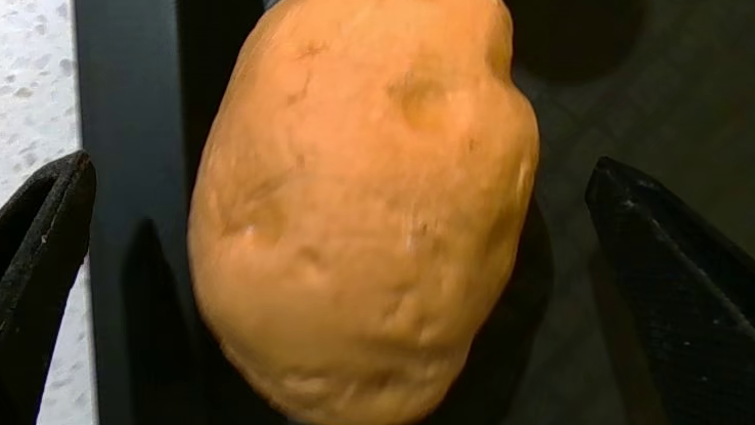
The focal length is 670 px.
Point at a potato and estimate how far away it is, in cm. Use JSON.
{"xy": [362, 193], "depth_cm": 10.9}
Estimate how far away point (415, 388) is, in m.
0.117
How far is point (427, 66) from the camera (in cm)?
11.3
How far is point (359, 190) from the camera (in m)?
0.109
